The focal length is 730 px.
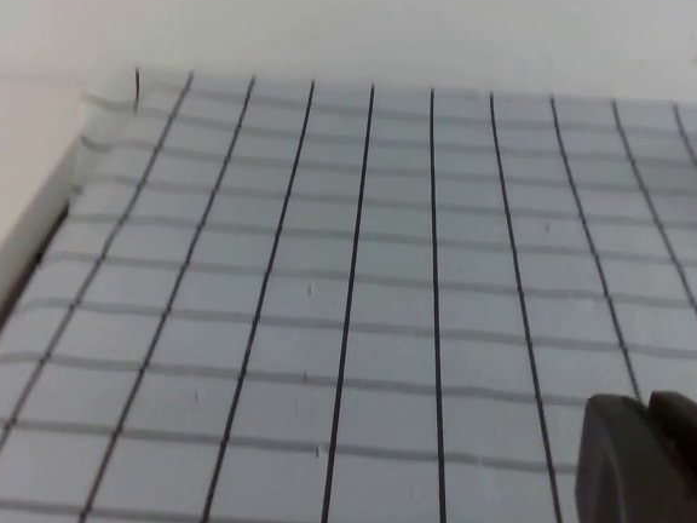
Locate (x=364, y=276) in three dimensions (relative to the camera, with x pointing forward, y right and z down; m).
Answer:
(0.427, 0.010, 0.009)

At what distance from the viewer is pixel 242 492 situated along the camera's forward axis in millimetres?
314

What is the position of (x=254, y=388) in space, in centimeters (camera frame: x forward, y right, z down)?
(35.9, -4.6, 6.2)

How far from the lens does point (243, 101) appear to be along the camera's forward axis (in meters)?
0.587

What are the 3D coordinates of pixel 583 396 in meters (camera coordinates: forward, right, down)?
(0.362, 0.116, 0.067)

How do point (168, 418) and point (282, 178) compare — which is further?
point (282, 178)

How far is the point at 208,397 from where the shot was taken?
353 millimetres

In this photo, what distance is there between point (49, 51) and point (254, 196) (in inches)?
10.16

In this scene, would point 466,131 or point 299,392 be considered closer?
point 299,392

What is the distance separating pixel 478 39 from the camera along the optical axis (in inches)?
22.96

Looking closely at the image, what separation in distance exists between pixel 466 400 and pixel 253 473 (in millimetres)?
109

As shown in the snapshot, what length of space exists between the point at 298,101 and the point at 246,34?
0.222ft

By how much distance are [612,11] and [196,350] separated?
16.20 inches

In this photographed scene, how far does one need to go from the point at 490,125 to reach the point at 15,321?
36.8 centimetres

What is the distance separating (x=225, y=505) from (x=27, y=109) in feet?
1.300

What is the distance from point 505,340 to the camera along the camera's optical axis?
0.390 m

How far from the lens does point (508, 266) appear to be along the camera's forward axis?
0.439 m

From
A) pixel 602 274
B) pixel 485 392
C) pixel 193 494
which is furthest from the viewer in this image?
pixel 602 274

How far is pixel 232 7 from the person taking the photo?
1.898ft

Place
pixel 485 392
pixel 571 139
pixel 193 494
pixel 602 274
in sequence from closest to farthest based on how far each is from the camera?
pixel 193 494 < pixel 485 392 < pixel 602 274 < pixel 571 139

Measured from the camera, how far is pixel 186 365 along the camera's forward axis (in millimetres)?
369

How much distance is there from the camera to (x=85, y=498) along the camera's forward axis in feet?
1.016

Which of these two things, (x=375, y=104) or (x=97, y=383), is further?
(x=375, y=104)
